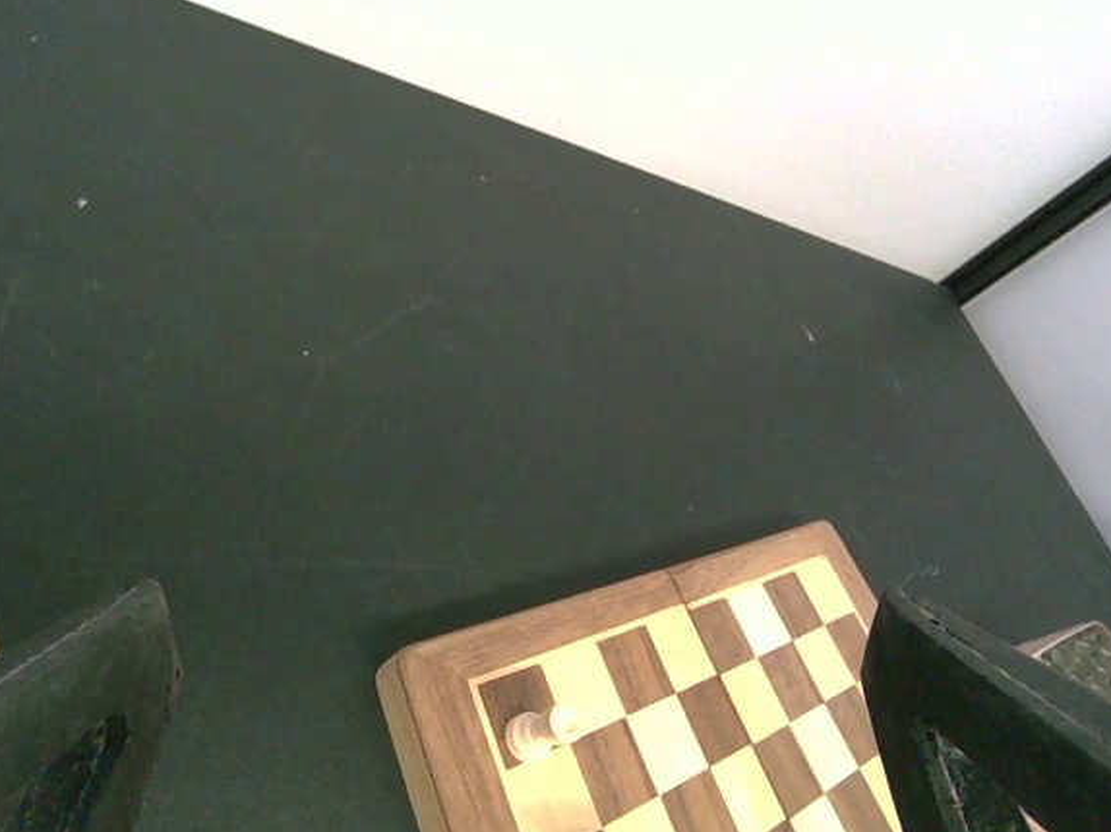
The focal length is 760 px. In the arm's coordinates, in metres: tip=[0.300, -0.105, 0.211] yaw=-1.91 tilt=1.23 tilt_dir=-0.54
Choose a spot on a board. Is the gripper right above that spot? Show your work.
Board: at (705, 672)
Where the gripper would land: below the picture
Error right in the picture ≈ 0.189 m
Error up in the picture ≈ 0.089 m
Picture right, in the arm's axes = (cos(yaw), sin(yaw)) = (cos(-1.91), sin(-1.91)) = (-0.333, -0.943)
Picture up, in the arm's axes = (-sin(yaw), cos(yaw)) = (0.943, -0.333)
Move = error right × picture right + error up × picture up = 0.189 × (-0.333, -0.943) + 0.089 × (0.943, -0.333) = (0.021, -0.208) m
Target = tip + move = (0.300, -0.105) + (0.021, -0.208) = (0.321, -0.313) m
Distance to move = √(0.021² + (-0.208)²) = 0.209 m
Lined up (within 0.02 m)? 0.209 ≥ 0.02, so no
